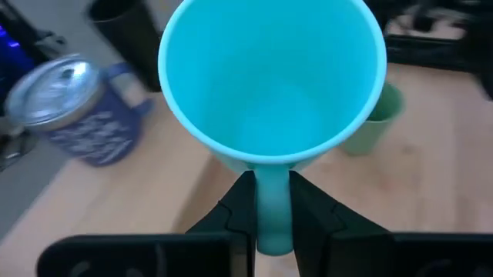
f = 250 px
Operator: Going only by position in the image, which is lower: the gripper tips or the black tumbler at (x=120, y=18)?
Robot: The gripper tips
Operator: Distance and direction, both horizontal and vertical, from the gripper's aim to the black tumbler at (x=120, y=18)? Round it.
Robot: Left by 16 cm, up by 9 cm
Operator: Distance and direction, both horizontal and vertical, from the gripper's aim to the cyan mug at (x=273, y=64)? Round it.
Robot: Right by 0 cm, up by 5 cm
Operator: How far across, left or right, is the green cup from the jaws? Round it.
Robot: Right by 17 cm
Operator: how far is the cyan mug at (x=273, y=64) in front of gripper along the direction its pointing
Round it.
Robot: 5 cm
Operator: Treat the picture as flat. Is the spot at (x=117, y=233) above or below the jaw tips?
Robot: Below
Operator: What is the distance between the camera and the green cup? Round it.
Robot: 40 cm
